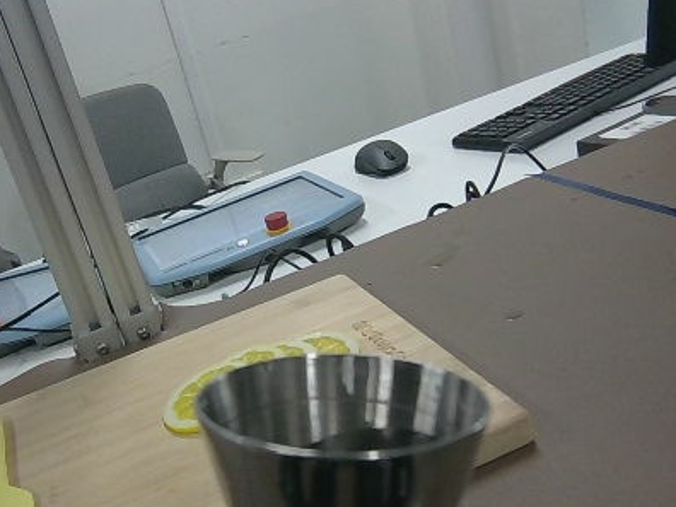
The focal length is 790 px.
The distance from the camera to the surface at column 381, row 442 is 0.162 meters.
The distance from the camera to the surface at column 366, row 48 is 2.733 meters.
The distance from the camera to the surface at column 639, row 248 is 0.565 meters.
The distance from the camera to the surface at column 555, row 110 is 1.235 meters.
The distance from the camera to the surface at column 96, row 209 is 0.558 meters.
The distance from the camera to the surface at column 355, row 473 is 0.120 meters.
